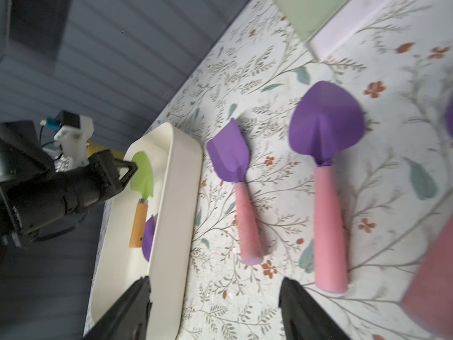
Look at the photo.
In the pointing direction, the distance still to close between the jaws and the green trowel @ (141, 181) is 29.1 centimetres.
The purple shovel @ (227, 147) lies roughly 24.9 centimetres from the fingertips.
